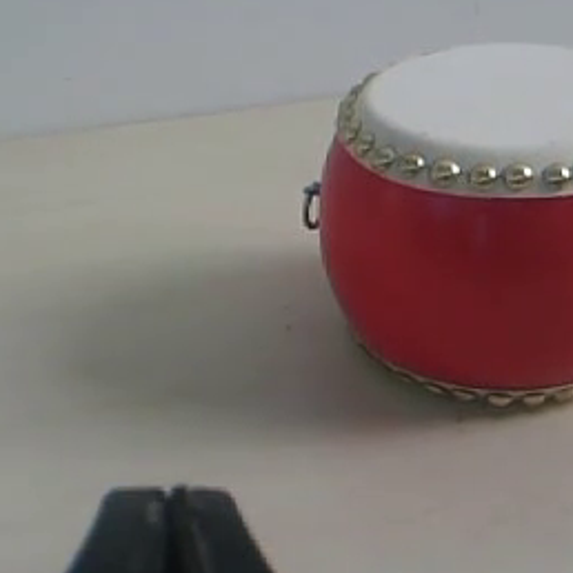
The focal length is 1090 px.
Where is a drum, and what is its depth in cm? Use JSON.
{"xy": [498, 205], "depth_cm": 36.6}
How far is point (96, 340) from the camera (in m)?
0.485
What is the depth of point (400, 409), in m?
0.423
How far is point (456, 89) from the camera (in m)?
0.412
